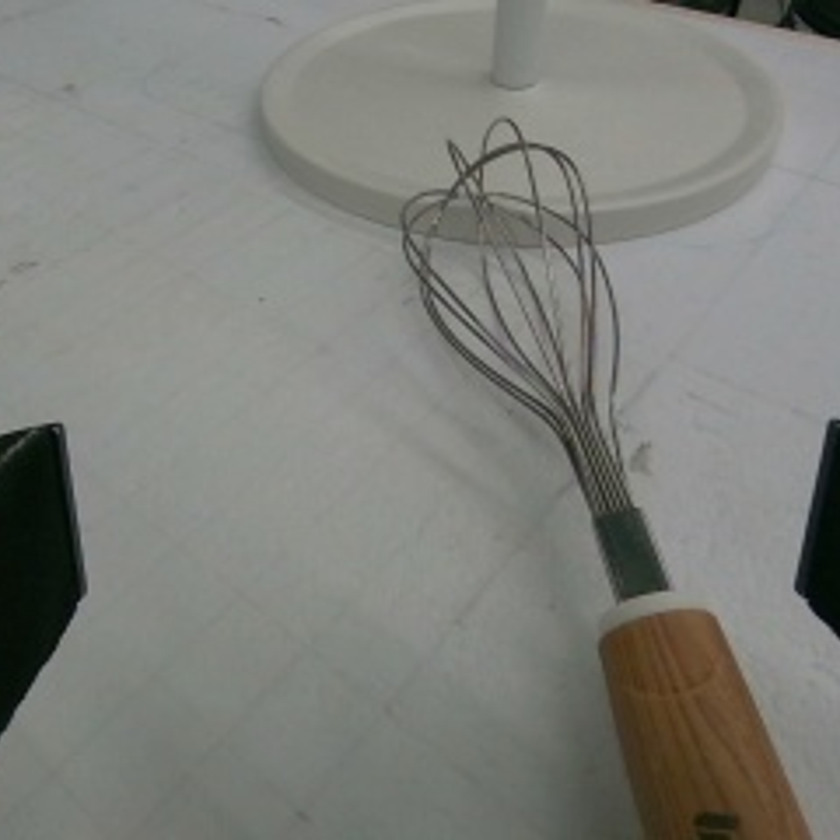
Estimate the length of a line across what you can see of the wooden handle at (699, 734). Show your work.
Real span ≈ 2.1 cm
Endpoints: (626, 757), (756, 717)
Span in the image = sqrt((756 - 626)^2 + (757 - 717)^2) = 136 px
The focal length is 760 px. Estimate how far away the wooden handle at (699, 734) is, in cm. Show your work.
Distance from the camera = focal length * real span / span in the image = 760 * 2.1 / 136 = 11.7 cm
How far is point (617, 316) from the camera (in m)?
0.222
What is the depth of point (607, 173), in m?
0.255
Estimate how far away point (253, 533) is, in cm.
17.2
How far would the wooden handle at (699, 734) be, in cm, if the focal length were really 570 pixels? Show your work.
Distance from the camera = focal length * real span / span in the image = 570 * 2.1 / 136 = 8.8 cm
